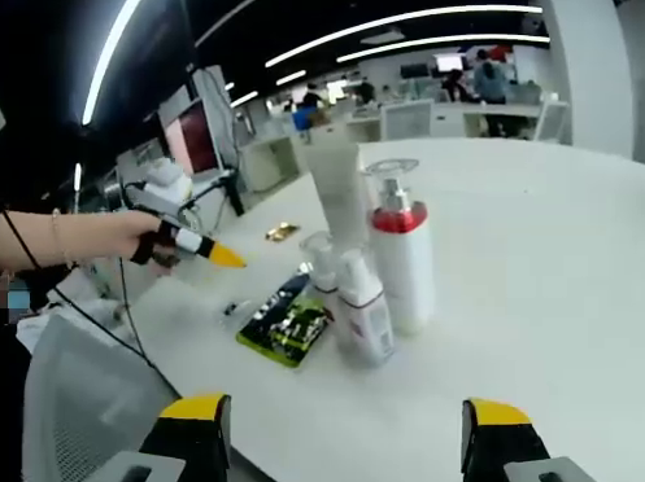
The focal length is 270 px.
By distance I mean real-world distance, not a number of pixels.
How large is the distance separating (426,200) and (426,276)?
33.4 centimetres

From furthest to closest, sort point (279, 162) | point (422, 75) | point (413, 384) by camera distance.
point (422, 75) > point (279, 162) > point (413, 384)

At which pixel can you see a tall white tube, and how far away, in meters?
(332,191), 0.224 meters

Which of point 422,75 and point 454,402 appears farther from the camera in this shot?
point 422,75

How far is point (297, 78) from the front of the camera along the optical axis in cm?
462.6

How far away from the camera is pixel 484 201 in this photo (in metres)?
0.45

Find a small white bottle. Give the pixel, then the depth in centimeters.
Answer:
[362, 312], 19.8 centimeters

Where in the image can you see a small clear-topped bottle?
[321,262]

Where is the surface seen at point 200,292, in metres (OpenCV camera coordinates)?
(-0.223, 0.088, 0.454)

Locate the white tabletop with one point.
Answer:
[579,288]

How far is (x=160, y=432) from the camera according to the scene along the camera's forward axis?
2.49 inches

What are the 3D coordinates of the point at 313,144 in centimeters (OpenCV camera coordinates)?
(-10.6, -106.2, 285.8)

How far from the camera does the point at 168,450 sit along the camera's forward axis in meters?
0.06

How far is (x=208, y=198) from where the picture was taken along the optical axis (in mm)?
1086

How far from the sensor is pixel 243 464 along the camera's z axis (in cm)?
18.1

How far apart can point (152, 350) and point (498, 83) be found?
4904 millimetres

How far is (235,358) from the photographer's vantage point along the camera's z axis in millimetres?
290

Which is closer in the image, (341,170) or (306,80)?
(341,170)

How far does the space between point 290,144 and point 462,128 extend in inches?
85.67

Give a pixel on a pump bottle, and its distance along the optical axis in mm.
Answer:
(402, 262), 208 mm

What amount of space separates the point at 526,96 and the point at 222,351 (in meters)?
4.10

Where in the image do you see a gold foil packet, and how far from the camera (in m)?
[283,229], 0.573 m

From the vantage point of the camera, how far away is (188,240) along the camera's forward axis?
12.74 inches
